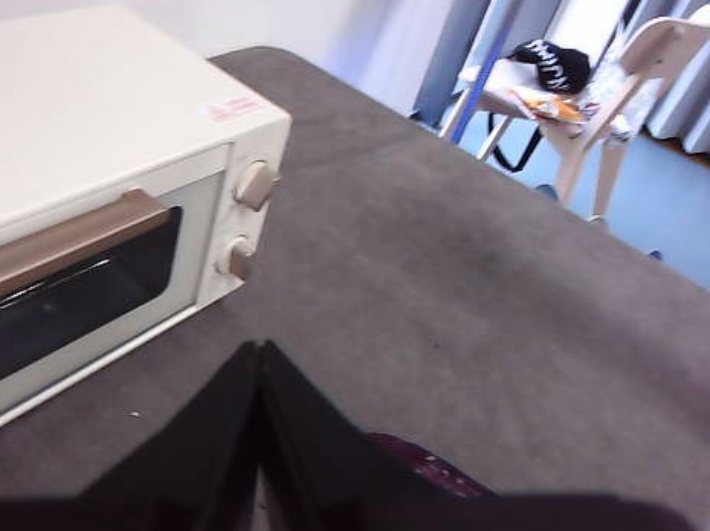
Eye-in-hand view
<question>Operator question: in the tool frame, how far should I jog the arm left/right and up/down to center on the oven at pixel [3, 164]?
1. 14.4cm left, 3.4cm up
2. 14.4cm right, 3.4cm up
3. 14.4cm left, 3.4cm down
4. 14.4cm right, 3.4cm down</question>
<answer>3.</answer>
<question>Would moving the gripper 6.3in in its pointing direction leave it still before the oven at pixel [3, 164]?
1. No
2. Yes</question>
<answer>2.</answer>
